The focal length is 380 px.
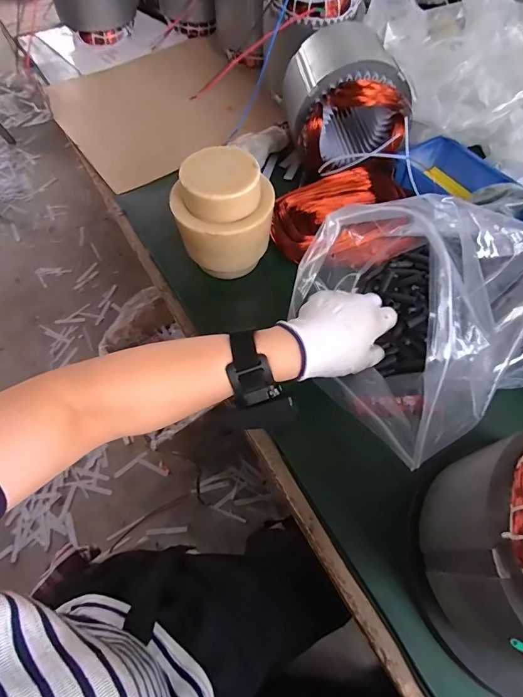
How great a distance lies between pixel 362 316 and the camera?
1.140 ft

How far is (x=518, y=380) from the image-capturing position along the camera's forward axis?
1.243 ft

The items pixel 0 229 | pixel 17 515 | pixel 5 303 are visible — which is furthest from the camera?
pixel 0 229

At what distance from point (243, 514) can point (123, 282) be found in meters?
1.025

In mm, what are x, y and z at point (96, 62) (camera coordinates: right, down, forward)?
(-362, -628, 828)

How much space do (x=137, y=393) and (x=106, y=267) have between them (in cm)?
143.2

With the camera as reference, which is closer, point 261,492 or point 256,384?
point 256,384

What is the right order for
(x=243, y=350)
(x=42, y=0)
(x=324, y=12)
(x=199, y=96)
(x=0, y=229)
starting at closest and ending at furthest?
(x=243, y=350) → (x=324, y=12) → (x=199, y=96) → (x=42, y=0) → (x=0, y=229)

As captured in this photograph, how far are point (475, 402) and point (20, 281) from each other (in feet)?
5.690

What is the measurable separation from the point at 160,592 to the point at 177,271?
1.282 ft

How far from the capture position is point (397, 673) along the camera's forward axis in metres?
0.302

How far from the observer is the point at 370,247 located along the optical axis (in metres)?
0.484

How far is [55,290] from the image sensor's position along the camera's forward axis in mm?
1557

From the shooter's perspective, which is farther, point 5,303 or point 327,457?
point 5,303

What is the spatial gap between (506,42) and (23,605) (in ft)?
2.473

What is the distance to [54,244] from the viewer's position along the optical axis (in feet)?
5.491

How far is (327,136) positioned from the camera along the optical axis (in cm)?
53.0

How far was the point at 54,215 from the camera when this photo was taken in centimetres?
175.1

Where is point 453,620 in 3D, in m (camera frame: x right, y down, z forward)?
(0.138, 0.195, 0.271)

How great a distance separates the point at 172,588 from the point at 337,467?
251 mm

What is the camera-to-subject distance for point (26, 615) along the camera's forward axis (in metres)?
0.212

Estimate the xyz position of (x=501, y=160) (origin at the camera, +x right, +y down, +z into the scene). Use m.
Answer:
(0.328, -0.258, 0.517)
